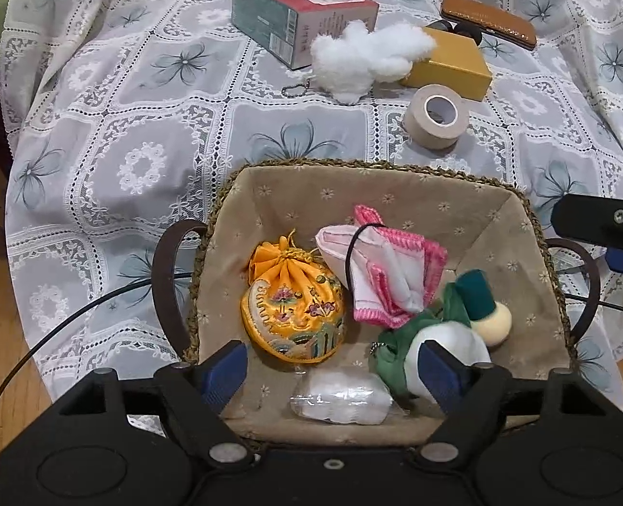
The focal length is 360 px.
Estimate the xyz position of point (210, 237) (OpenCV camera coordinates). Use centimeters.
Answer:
(-6.0, -1.0, 20.7)

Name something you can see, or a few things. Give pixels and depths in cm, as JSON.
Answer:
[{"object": "teal-and-cream toy", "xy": [483, 308], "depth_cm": 22.8}, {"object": "pink-and-white cloth", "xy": [391, 267], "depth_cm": 21.5}, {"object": "lined woven basket", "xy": [380, 169], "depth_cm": 24.0}, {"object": "red-topped box", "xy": [299, 13], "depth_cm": 24.8}, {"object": "orange pouch", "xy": [290, 313], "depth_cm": 21.8}, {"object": "tape roll", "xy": [435, 115], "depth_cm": 25.2}]

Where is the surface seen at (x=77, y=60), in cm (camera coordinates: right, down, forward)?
(-26.6, -21.6, 29.6)

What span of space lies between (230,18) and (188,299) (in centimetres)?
34.3

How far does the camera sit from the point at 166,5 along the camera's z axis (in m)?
0.36

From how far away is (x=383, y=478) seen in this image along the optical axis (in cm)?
5.1

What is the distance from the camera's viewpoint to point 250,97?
270 mm

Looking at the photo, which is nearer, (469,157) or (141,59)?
(469,157)

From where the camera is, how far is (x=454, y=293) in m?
0.23

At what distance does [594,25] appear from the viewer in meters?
0.31

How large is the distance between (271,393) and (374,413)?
70 mm

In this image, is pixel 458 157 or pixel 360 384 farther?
pixel 458 157

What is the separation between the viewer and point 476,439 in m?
0.06

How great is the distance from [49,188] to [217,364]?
9.50 inches

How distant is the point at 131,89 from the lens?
276 millimetres

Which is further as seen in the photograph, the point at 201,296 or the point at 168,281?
the point at 201,296

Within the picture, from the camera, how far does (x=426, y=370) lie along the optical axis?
119mm
